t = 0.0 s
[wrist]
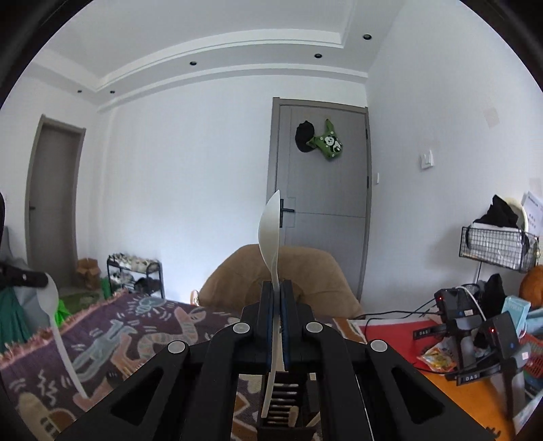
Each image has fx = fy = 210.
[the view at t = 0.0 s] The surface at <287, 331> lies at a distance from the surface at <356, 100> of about 2.1 metres.
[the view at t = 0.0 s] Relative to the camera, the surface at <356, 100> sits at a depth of 1.6 metres.
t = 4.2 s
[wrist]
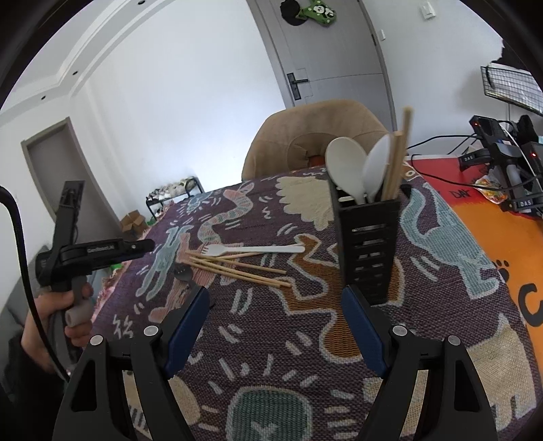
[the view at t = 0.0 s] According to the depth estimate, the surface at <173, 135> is 1.7 metres from the camera.
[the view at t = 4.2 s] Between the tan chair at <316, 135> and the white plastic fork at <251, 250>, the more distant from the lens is the tan chair.
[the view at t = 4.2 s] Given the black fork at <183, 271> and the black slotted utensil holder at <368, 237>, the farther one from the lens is the black fork.
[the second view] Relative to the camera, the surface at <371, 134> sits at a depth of 0.5 metres.
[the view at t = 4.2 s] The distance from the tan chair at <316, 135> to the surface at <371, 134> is 0.2 metres.
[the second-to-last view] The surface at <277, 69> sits 1.5 metres from the camera.
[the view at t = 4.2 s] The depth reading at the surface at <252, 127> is 1.6 metres.
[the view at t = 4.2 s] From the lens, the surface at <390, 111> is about 1.3 metres away.
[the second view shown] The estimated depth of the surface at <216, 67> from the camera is 1.2 metres.
